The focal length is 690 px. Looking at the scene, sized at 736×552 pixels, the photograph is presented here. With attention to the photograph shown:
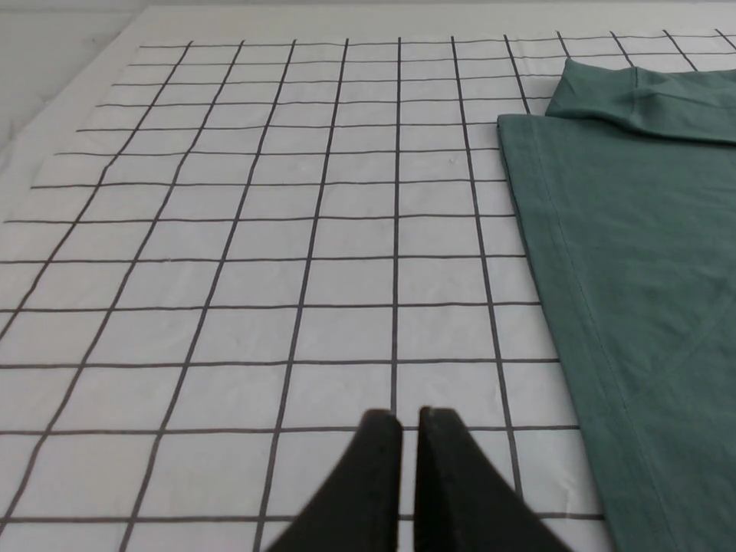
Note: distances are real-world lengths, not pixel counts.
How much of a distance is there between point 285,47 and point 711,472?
1.468ft

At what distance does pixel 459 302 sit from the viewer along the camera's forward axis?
0.327 m

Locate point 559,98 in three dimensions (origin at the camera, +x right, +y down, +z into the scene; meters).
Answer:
(0.133, -0.123, 0.478)

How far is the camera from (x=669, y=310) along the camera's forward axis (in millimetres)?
316

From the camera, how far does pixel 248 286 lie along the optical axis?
1.107ft

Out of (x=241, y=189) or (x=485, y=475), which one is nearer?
(x=485, y=475)

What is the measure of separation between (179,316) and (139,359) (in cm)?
3.1

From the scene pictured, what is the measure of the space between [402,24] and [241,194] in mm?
279

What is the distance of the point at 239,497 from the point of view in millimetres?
245

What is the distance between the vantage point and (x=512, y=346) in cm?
30.4

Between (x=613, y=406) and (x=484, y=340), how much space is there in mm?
62

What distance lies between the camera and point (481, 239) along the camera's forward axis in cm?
36.7

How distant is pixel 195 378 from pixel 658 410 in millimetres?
188

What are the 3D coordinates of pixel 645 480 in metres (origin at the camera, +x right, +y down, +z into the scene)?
(0.100, 0.074, 0.247)

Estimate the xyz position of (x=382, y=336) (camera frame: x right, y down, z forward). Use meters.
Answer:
(0.006, 0.027, 0.309)

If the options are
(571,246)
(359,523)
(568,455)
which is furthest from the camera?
(571,246)

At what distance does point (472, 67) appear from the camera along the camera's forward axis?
0.536 metres

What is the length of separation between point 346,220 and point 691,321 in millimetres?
181

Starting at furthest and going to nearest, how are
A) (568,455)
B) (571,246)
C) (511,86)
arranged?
(511,86) → (571,246) → (568,455)

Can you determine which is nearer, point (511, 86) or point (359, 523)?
point (359, 523)

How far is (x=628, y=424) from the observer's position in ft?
0.870

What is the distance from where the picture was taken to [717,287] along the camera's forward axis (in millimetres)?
326

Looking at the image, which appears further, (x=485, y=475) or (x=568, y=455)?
(x=568, y=455)
